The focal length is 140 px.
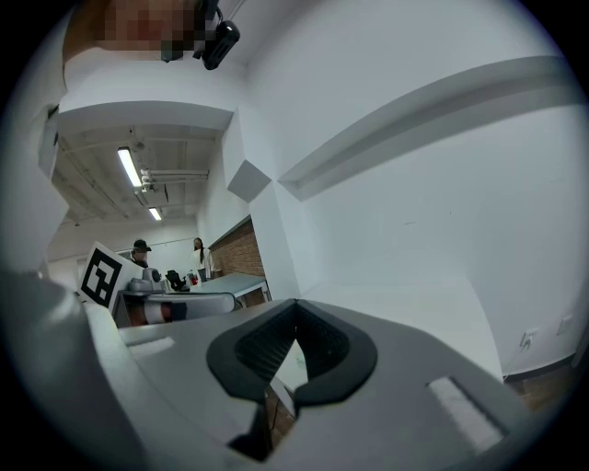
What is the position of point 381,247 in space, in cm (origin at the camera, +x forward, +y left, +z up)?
(59.8, -41.0, -8.0)

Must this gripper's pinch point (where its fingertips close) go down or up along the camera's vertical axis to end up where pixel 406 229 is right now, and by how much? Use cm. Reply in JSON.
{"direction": "up", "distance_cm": 6.0}

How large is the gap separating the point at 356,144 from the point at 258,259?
1.471 metres

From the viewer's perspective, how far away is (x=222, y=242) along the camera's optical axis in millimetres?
2718

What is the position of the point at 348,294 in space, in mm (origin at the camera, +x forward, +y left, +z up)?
(638, -266, -321)

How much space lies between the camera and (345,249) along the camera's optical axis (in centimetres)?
74.3

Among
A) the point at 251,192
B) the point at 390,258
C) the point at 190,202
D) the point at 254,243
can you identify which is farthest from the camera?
the point at 190,202

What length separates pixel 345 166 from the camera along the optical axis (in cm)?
66.2

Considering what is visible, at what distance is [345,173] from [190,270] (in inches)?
259.08

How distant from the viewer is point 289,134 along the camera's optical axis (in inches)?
27.21

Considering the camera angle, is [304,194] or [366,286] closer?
[366,286]

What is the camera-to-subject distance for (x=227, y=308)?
0.483ft

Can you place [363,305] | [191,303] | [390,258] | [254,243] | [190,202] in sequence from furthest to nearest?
[190,202] > [254,243] > [390,258] > [363,305] > [191,303]

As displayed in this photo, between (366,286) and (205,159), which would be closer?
(366,286)

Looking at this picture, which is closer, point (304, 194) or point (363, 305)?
point (363, 305)

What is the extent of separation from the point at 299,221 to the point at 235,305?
753 mm

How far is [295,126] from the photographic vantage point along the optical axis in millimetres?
649

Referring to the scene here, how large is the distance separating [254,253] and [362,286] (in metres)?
1.275

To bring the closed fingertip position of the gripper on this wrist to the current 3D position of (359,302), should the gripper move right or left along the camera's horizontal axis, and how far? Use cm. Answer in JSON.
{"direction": "right", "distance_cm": 28.9}

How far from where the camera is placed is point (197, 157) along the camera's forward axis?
2.363m

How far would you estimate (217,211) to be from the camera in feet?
7.146

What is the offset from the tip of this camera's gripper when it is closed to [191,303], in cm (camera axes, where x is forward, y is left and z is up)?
(1.5, 10.7, -2.6)

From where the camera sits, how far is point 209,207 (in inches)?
105.43

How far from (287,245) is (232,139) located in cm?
86.6

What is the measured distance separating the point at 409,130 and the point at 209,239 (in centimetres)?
391.5

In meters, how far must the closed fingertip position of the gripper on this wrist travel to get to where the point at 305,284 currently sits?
0.751

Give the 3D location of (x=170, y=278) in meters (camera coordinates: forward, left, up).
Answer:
(3.946, 4.593, -1.738)
